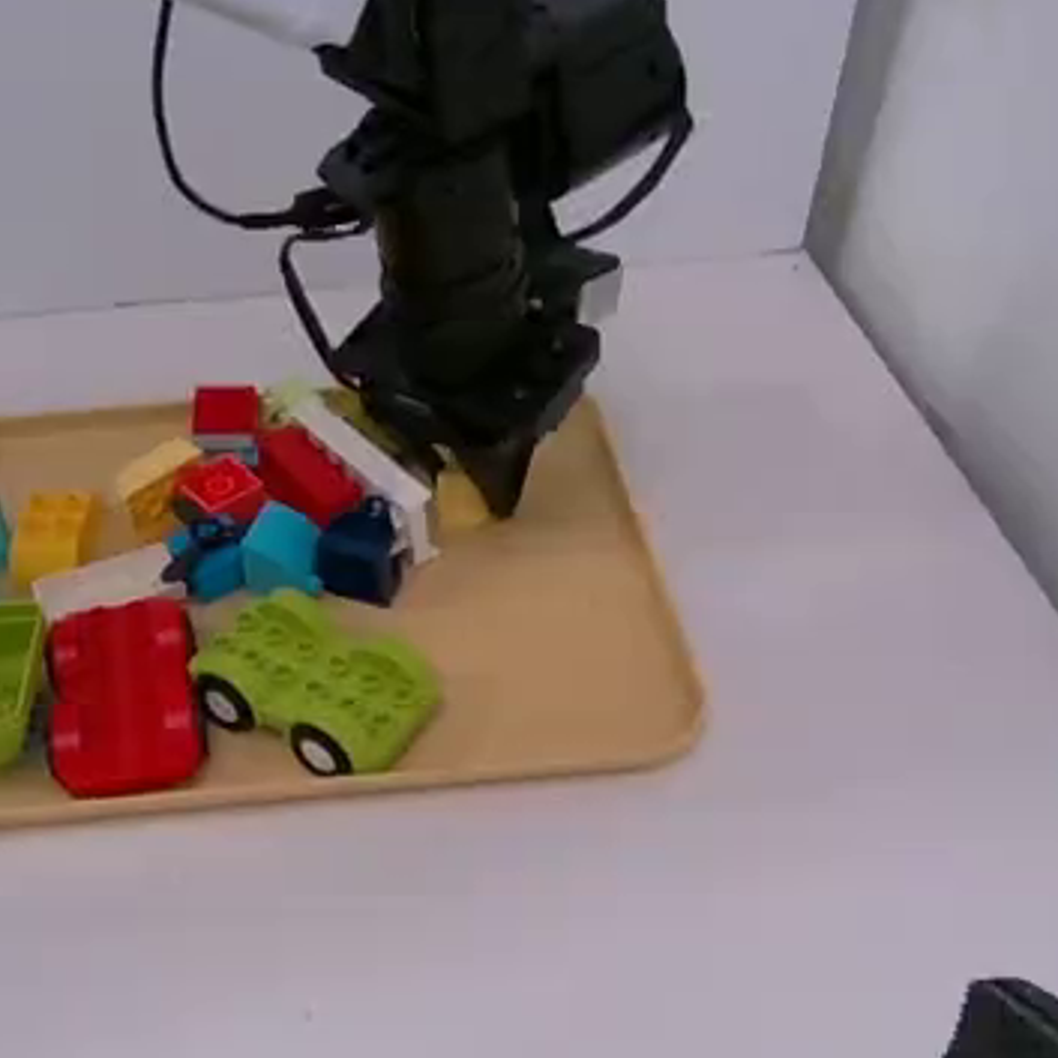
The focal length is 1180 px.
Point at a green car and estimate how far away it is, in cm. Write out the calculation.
Pixel: (280, 669)
Opposite edges: (221, 638), (414, 735)
Span in pixels = sqrt((414 - 221)^2 + (735 - 638)^2) = 216 px
True span: about 9.2 cm
Depth = focal length * true span / span in pixels = 1180 * 9.2 / 216 = 50.3 cm
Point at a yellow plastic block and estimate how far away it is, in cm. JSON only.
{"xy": [148, 481], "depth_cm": 56.1}
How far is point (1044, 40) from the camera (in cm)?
54.3
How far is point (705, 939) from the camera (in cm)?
42.2
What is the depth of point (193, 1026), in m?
0.404
